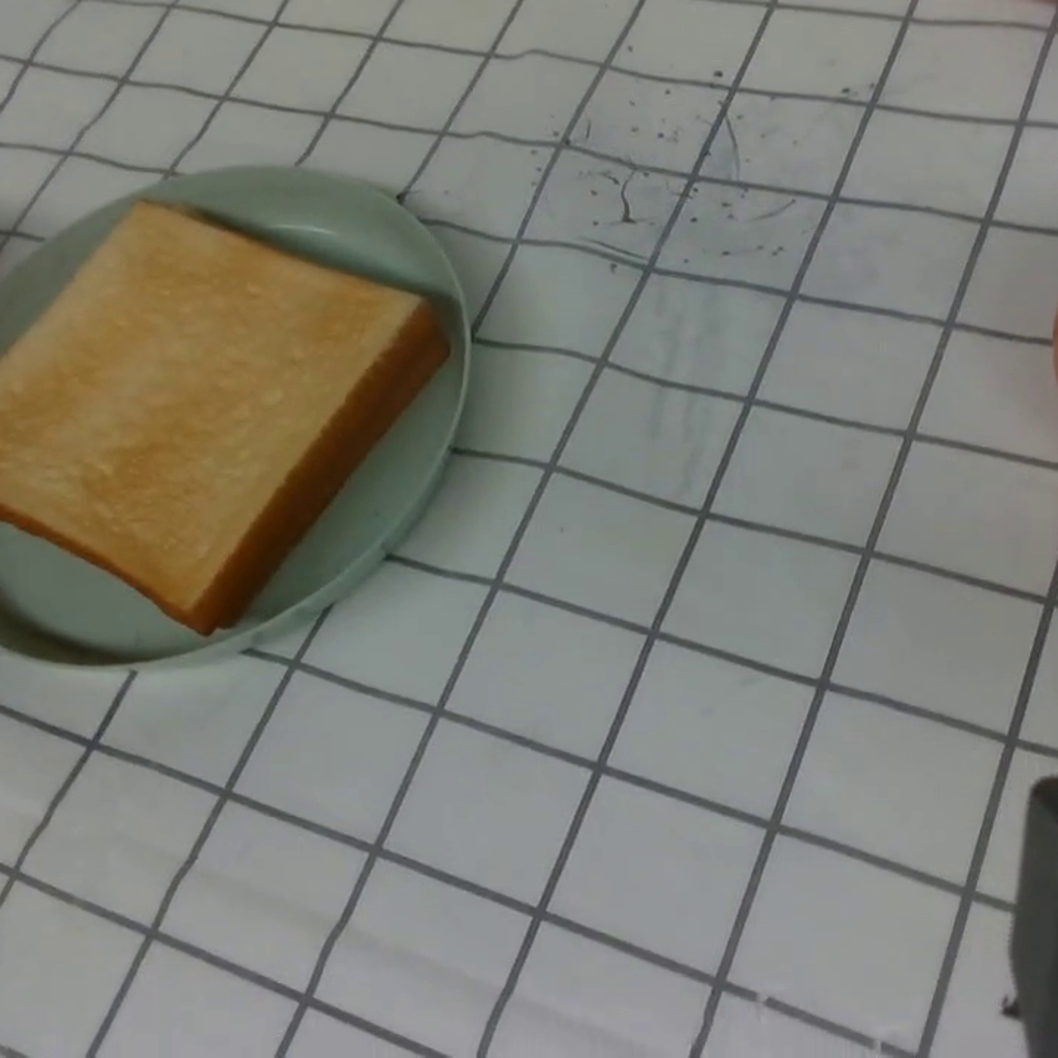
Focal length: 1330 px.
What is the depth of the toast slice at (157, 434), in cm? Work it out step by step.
Physical size ≈ 11.3 cm
Opposite edges: (66, 549), (299, 258)
Apparent size = √((299 - 66)² + (549 - 258)²) = 373 px
Depth = focal length · physical size / apparent size = 1330 · 11.3 / 373 = 40.3 cm
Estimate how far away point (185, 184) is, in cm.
46.4
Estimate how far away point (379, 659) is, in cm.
37.8
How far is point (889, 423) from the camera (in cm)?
37.9
